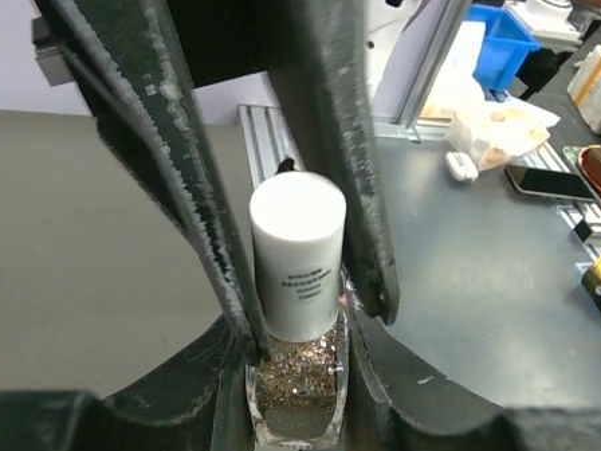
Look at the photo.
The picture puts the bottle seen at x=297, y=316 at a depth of 3.7in.
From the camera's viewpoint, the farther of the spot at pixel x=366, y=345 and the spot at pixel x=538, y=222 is the spot at pixel x=538, y=222.
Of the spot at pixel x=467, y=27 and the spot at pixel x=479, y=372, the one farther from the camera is the spot at pixel x=467, y=27.
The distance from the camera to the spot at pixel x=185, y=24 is 4.7in.
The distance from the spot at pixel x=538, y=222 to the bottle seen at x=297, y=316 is 32.4in.
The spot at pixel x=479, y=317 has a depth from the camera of 26.0in.
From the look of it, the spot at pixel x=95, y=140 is 29.0in from the camera.
